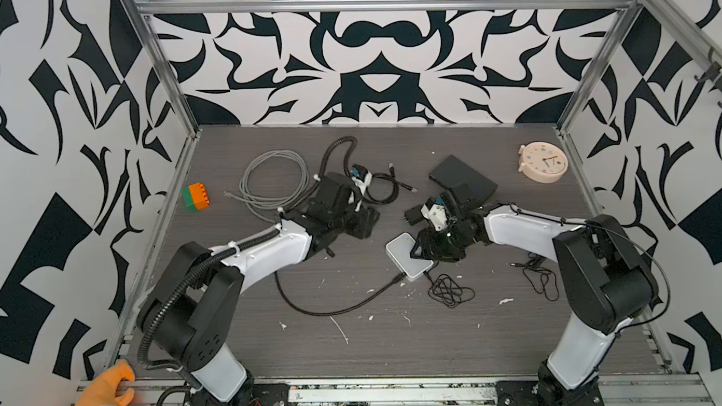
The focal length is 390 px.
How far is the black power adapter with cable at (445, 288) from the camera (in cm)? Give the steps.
Opposite edges: (423, 276), (467, 301)
Actual size ≈ 11.1 cm
Size in pixels = √((467 - 423)² + (301 - 276)²) = 51 px
Depth = focal length · actual size / size in pixels = 390 · 11.1 / 51 = 84.9 cm
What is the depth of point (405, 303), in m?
0.887
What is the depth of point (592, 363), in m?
0.593
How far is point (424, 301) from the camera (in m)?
0.893
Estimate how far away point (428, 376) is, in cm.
79.4
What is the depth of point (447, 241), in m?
0.835
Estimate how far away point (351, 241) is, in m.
0.818
